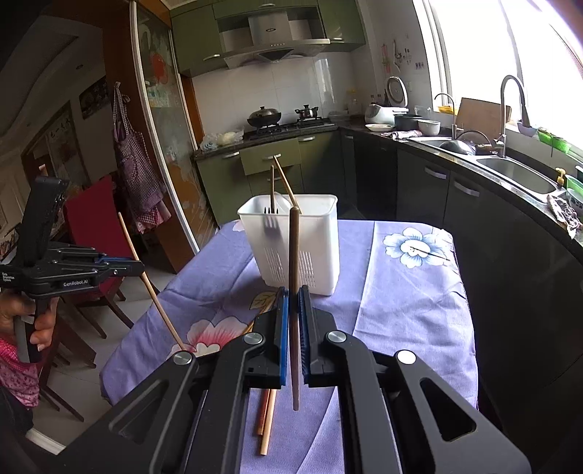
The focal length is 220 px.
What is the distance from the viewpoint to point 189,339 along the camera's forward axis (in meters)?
0.336

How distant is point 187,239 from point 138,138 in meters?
0.782

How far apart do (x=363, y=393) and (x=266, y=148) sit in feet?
5.953

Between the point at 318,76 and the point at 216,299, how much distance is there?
2.435m

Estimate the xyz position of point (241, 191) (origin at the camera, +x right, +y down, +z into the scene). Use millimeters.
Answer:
(-428, -435, 1948)

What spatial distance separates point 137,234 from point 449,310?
2.576 meters

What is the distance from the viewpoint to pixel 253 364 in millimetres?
67

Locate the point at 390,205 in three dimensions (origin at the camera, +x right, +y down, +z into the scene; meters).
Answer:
(0.625, -0.217, 1.279)

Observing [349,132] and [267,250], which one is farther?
[349,132]

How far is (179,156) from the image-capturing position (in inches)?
58.51

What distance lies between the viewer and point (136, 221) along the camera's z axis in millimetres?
1313

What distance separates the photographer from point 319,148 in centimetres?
180.7

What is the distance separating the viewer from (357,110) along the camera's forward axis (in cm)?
207.3

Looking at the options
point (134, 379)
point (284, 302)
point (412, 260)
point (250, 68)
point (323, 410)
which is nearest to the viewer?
point (284, 302)

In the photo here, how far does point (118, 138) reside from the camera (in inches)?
38.72

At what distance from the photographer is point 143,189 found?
1.175 metres

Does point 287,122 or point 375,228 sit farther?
point 287,122

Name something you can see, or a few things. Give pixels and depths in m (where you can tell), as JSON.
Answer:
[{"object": "dark chopstick", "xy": [293, 263]}, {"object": "red chair", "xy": [98, 226], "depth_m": 0.965}, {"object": "sink", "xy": [517, 175]}]
